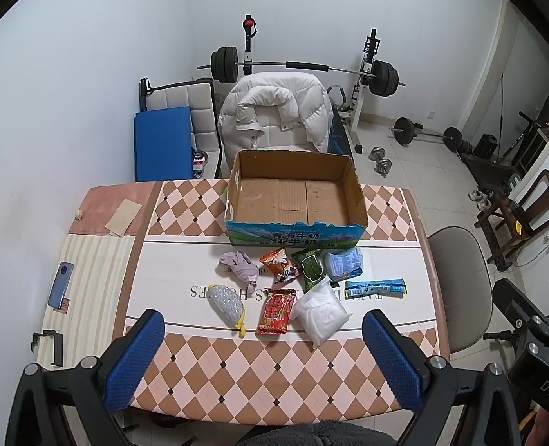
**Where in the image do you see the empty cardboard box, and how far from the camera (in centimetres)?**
(295, 199), 73.5cm

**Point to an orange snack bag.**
(281, 266)

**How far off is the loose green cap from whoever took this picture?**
loose green cap not found

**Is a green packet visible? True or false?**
true

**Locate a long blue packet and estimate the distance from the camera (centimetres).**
(374, 288), 58.7cm

